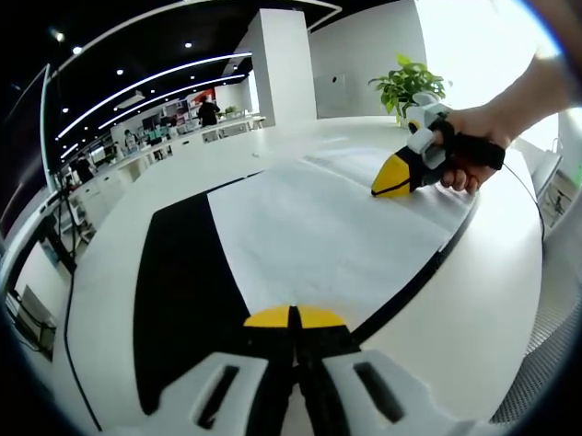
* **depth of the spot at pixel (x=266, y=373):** 4.9 cm
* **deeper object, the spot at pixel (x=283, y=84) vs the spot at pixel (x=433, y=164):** The spot at pixel (x=283, y=84)
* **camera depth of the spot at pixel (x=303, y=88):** 249.1 cm
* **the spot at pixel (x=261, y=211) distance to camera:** 23.3 cm
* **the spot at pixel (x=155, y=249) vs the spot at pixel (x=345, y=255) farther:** The spot at pixel (x=155, y=249)
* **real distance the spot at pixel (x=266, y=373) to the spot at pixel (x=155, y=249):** 22.1 cm
